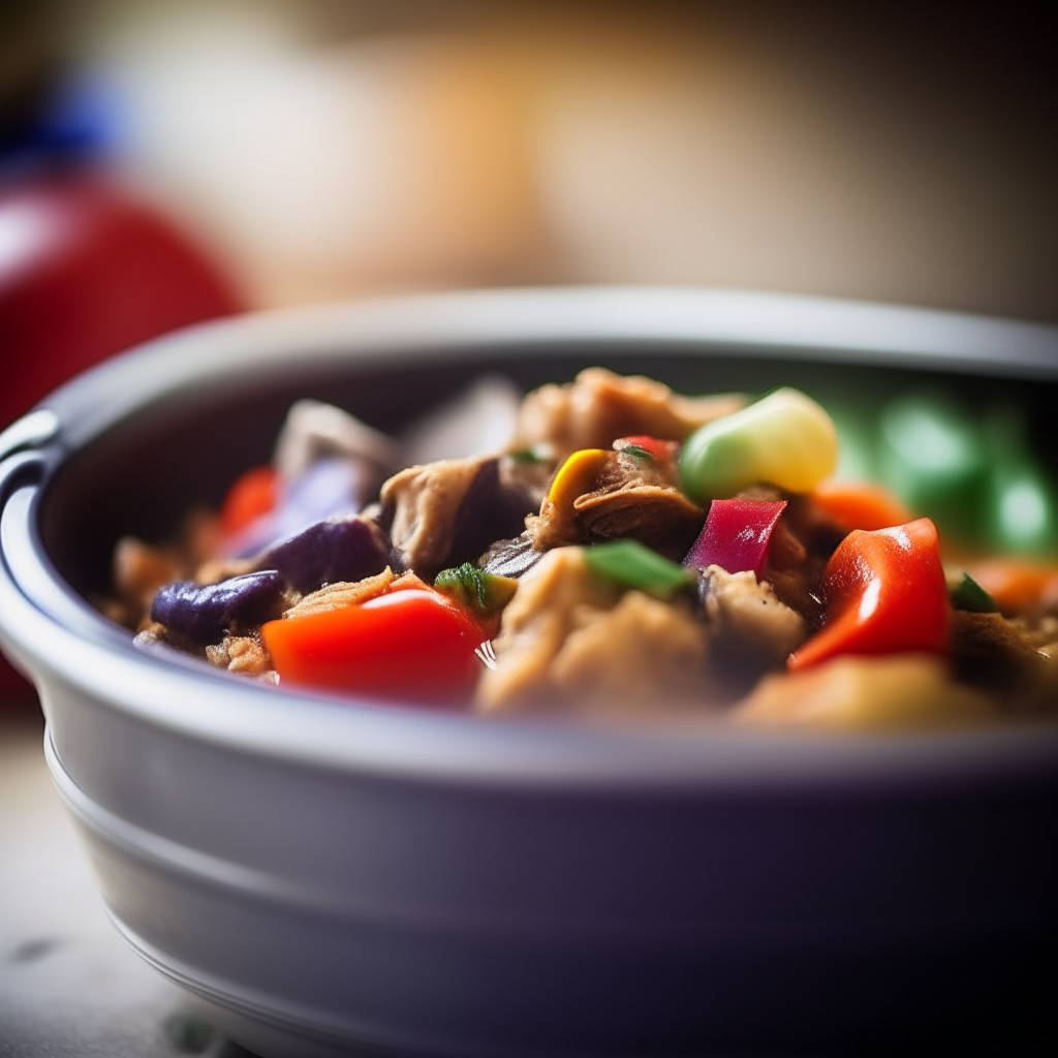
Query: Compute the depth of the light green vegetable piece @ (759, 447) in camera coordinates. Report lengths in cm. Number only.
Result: 28.9
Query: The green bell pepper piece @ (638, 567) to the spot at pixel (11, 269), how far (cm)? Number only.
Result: 21.7
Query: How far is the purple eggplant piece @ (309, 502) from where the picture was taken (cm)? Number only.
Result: 33.6
